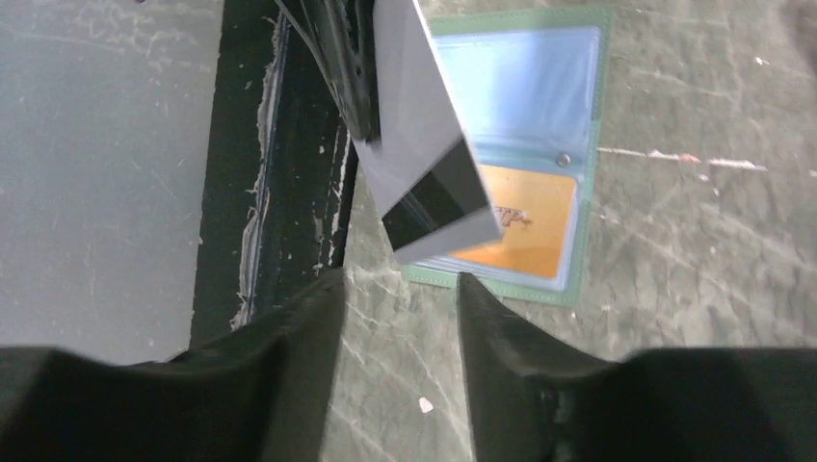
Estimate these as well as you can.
Q: Is the robot's gripper left of the orange card in this frame?
A: Yes
Q: In image coordinates, must the card holder seen at x=523, y=58 move up or down to reach the orange card?
A: Down
Q: In terms of horizontal position, is the gripper to the right of the card holder seen at x=523, y=58?
A: No
